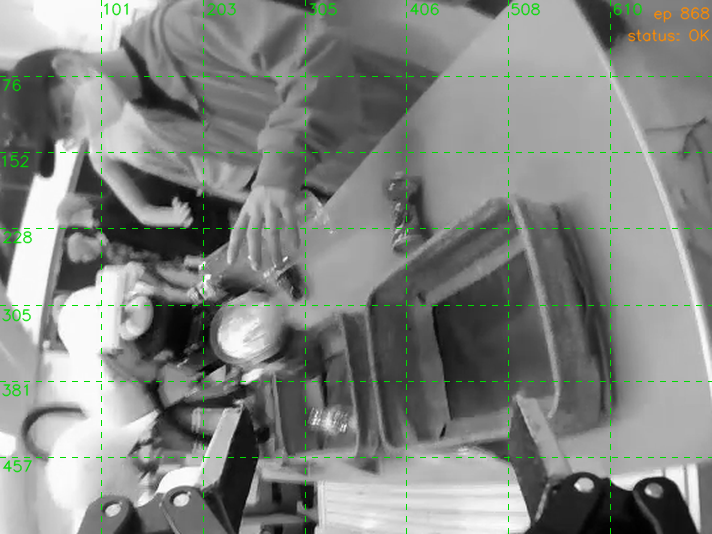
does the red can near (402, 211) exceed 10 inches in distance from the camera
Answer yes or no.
yes
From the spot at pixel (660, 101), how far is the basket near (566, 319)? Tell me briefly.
About 49.2 inches.
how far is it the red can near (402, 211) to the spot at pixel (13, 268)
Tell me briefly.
approx 216.8 inches
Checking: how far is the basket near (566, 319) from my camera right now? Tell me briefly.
14.8 inches.
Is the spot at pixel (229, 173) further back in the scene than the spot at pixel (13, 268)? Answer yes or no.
no
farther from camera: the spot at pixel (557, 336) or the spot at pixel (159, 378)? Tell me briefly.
Farther: the spot at pixel (159, 378)
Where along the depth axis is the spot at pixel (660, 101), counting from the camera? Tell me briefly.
47.2 inches from the camera.
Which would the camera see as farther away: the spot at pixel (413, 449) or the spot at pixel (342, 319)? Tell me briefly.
Looks like the spot at pixel (342, 319).
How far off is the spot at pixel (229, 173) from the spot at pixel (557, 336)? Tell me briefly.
Around 50.2 inches.
